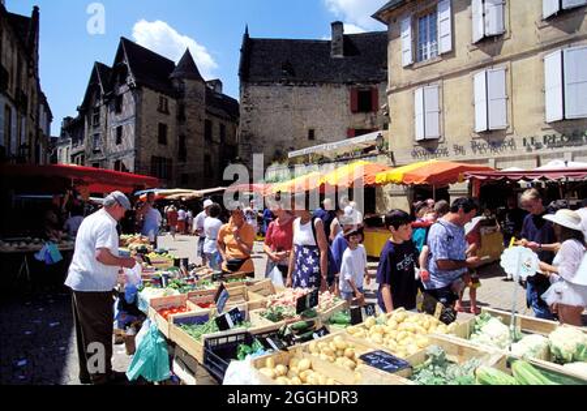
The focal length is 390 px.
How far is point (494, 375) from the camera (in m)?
2.170
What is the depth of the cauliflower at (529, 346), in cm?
253.7
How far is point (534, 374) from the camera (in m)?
2.232
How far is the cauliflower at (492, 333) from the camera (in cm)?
281.1
